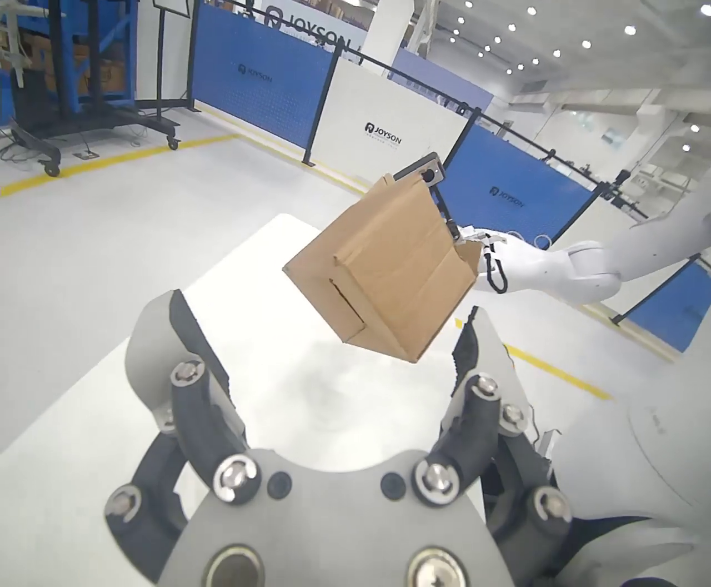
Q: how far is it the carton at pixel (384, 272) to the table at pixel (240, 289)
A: 439 millimeters.
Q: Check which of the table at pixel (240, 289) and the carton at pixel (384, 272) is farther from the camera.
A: The table.
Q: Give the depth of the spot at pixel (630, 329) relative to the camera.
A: 3165 millimeters.
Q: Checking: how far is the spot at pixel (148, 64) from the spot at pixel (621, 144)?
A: 6551 millimeters.
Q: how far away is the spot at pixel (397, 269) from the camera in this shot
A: 140 millimeters.
